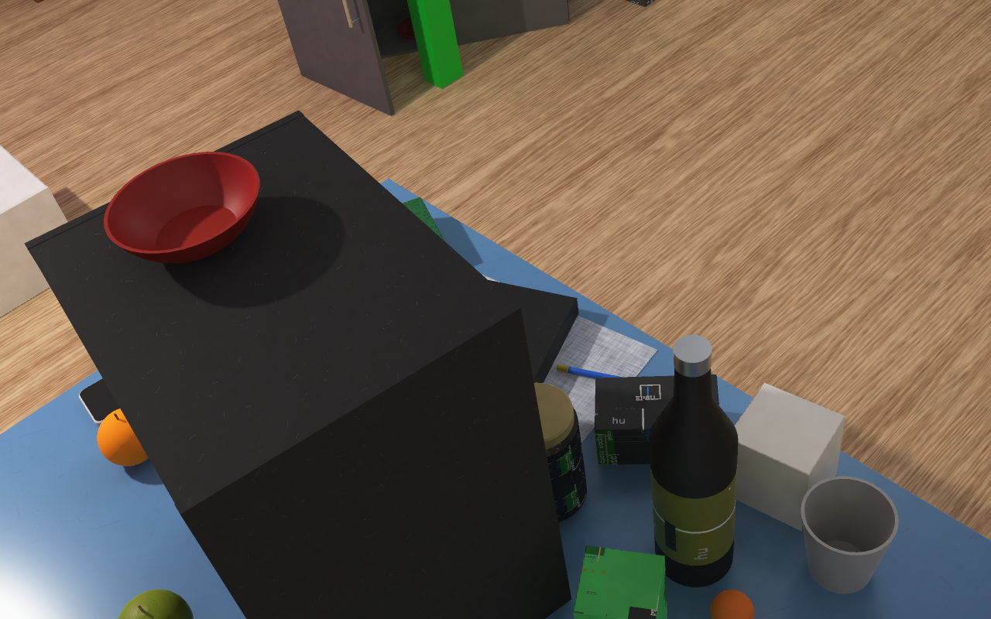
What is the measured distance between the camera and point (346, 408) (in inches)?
26.42

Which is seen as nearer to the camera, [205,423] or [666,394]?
[205,423]

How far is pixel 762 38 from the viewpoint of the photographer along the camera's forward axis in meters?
2.755

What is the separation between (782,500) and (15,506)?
0.853m

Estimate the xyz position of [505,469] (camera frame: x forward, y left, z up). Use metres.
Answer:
(0.810, -0.008, -0.126)

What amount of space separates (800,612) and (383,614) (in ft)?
1.313

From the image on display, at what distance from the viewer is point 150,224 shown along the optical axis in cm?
82.9

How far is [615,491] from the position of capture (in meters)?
1.079

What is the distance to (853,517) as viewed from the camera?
973 mm

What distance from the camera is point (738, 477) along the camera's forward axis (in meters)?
1.023

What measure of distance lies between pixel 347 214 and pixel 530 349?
0.432 m

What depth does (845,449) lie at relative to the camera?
5.901 feet

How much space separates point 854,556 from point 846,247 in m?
1.369

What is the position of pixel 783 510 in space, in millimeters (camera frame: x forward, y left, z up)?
(1010, -284, -198)

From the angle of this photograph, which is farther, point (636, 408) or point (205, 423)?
point (636, 408)

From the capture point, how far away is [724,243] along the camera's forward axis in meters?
2.213

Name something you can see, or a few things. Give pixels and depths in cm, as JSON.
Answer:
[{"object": "box", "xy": [785, 452], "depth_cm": 96.9}, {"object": "bottle", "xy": [694, 473], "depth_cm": 85.9}]

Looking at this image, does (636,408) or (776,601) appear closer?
(776,601)
